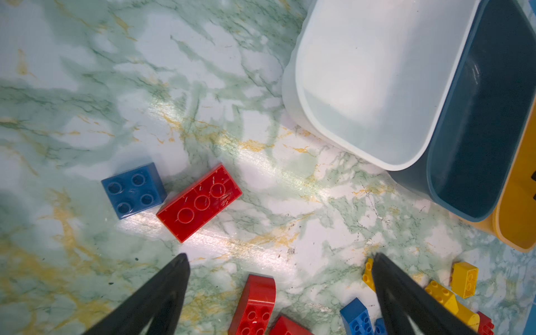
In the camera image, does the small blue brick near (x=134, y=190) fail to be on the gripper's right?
yes
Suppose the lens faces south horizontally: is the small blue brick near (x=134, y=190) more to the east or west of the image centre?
east
